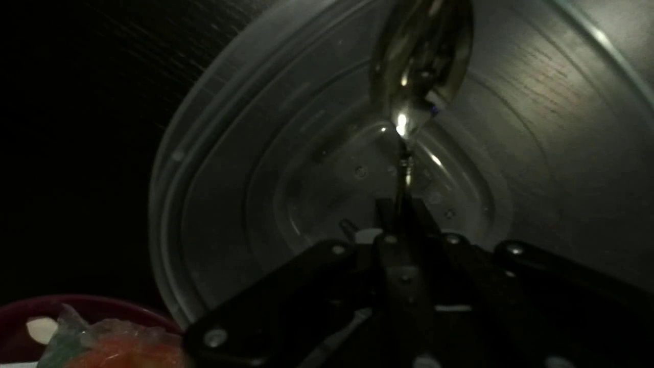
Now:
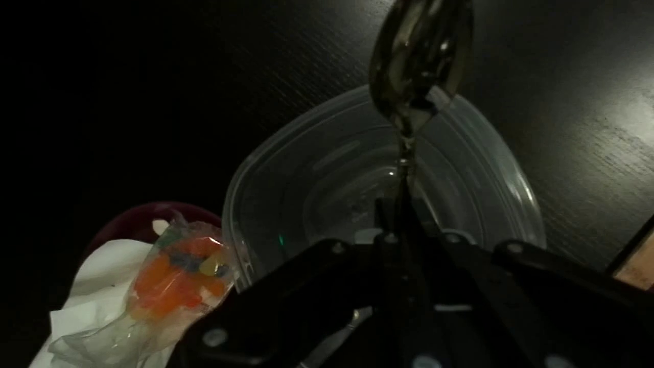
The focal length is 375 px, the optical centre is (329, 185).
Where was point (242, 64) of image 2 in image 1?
[138, 52]
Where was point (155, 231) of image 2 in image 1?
[35, 338]
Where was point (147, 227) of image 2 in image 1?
[19, 334]
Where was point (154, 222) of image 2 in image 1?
[31, 323]
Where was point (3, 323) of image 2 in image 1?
out of view
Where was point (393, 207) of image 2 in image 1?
on the gripper
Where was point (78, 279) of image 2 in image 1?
out of view
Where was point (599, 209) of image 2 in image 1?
out of view
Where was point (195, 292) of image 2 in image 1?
out of view
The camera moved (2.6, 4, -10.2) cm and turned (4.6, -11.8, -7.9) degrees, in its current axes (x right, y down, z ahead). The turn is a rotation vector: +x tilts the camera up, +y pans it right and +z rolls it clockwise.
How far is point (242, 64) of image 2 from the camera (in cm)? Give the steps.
In image 1: (138, 52)
Lens distortion: small
Without the rotation = (138, 52) rotated by (-4.6, 11.8, 7.9) degrees = (246, 76)
Disparity in y = 76 - 64 = 12 px
Pixels from centre = 76 - 185 = -109 px
Depth = (focal length · move down - pixels from centre · move ahead) / disparity = (375 · 4 - (-109) · (-10.2)) / 12 = (1500 - 1111.8) / 12 = 388.2 / 12 = 32.4 cm
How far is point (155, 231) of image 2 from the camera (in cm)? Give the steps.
In image 1: (35, 338)
Lens distortion: small
Without the rotation = (35, 338) rotated by (-4.6, 11.8, 7.9) degrees = (120, 318)
Disparity in y = 318 - 231 = 87 px
Pixels from centre = 318 - 185 = 133 px
Depth = (focal length · move down - pixels from centre · move ahead) / disparity = (375 · 4 - 133 · (-10.2)) / 87 = (1500 - (-1356.6)) / 87 = 2856.6 / 87 = 32.8 cm
